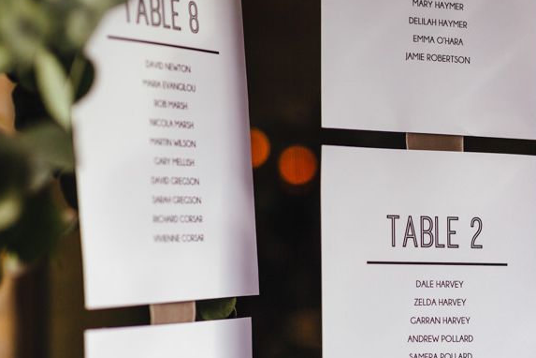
**Question:** Between the hanging table plan card at pixel x=431, y=329 and the eucalyptus leaf at pixel x=54, y=87, which is nearer the lens?
**Answer:** The eucalyptus leaf

